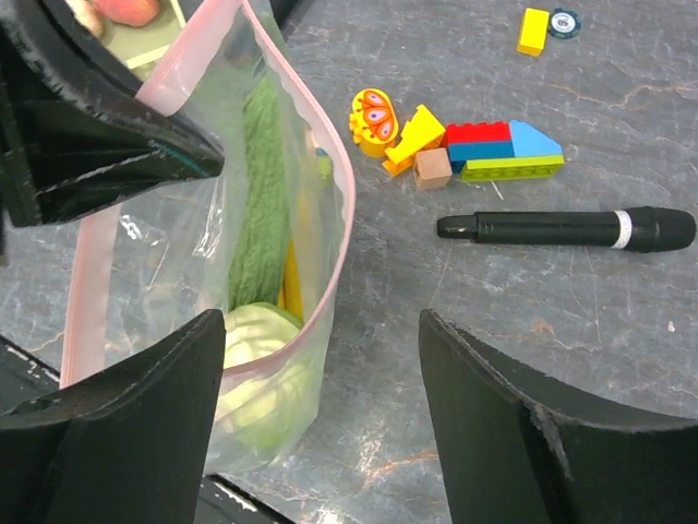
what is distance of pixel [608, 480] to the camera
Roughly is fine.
55 millimeters
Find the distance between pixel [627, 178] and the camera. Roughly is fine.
503 millimeters
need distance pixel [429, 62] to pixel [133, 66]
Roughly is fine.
317 millimeters
